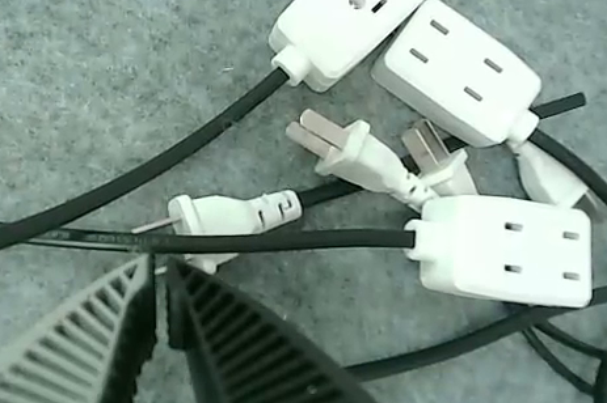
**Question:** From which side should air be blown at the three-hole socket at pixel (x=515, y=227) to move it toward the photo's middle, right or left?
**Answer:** right

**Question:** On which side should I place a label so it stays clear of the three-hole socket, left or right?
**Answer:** left

